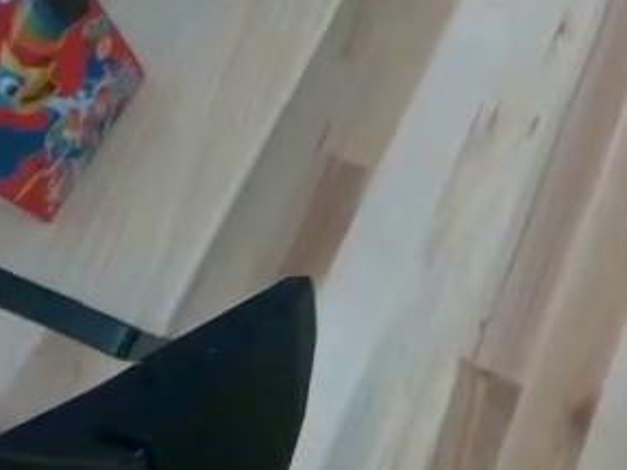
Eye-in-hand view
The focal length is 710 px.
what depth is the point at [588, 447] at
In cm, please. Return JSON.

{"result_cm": 38.8}

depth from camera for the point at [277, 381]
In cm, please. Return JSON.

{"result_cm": 9.1}

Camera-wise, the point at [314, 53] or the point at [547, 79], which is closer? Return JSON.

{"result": "point at [314, 53]"}

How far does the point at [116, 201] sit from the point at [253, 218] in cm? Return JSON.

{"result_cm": 15.5}

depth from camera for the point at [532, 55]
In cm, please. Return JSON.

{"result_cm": 45.3}

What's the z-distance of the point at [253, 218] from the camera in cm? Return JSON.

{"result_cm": 44.0}

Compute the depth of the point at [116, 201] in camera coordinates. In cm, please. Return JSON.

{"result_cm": 29.0}

